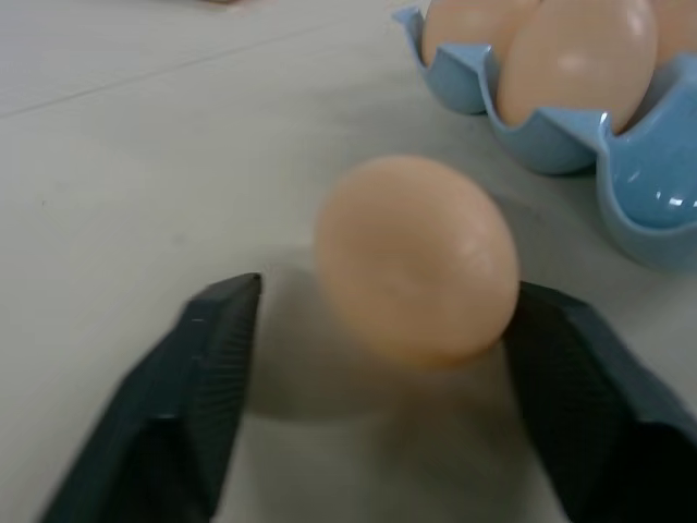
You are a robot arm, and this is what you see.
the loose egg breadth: 1.5 inches
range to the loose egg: 3.1 inches
